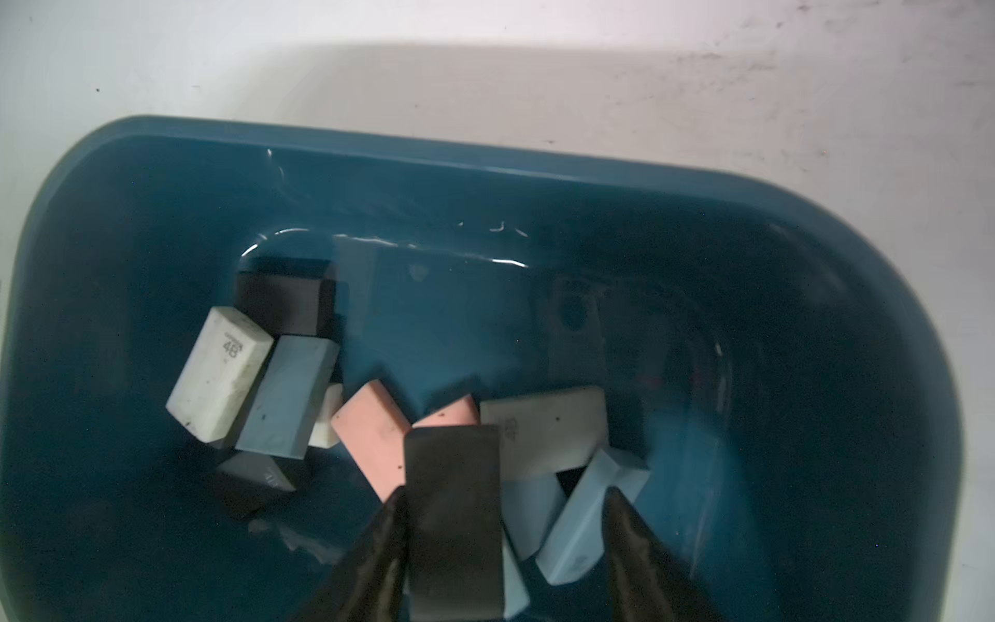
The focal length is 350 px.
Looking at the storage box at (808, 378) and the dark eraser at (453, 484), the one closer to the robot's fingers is the dark eraser.
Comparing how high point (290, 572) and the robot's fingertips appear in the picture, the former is lower.
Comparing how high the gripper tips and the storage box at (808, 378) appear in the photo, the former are lower.
